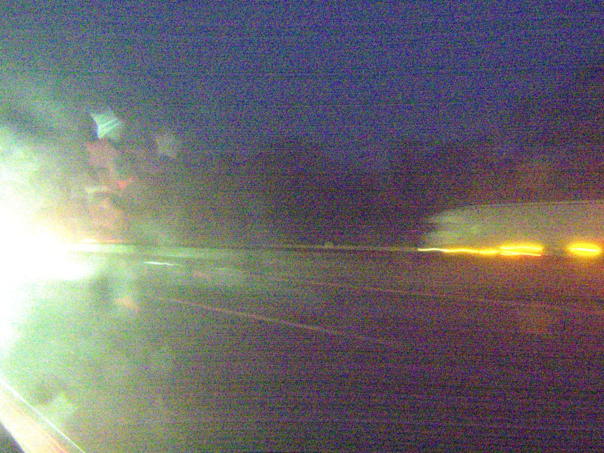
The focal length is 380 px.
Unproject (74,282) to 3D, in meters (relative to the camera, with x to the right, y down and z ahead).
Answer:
(-6.72, 1.62, 10.74)

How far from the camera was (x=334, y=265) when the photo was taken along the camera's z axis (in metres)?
11.2

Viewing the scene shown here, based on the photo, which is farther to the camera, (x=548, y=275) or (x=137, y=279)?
(x=137, y=279)

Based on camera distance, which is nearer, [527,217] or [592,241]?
[592,241]

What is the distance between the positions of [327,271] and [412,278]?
2.52 m

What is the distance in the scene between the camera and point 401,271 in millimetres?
10003

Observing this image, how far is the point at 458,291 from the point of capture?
8993 mm

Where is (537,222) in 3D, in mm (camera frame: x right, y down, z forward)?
(15438, -242, 25839)

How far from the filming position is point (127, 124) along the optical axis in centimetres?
139

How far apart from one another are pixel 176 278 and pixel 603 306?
412 inches

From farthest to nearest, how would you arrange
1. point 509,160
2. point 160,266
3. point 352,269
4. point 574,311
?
point 509,160 > point 160,266 > point 352,269 > point 574,311

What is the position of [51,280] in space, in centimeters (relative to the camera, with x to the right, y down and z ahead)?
(-784, 164, 1133)

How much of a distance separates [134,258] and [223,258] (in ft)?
20.5

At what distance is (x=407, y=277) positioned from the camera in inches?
387

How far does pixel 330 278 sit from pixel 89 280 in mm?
7481

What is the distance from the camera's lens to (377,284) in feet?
32.9

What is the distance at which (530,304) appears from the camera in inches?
299

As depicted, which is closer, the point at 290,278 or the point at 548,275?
the point at 548,275

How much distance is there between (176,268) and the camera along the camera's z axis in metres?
14.8

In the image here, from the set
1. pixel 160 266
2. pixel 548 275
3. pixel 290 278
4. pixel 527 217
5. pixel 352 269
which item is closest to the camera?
pixel 548 275

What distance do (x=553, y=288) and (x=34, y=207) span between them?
906 centimetres

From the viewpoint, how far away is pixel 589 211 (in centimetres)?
2435

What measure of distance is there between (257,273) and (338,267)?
120 inches
